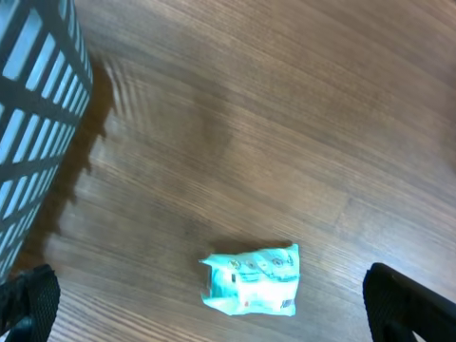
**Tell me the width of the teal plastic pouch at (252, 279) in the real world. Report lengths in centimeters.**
Somewhere near 6.1 cm.

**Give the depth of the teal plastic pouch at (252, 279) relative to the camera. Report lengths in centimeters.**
Roughly 31.2 cm.

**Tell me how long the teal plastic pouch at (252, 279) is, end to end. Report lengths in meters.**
0.098 m.

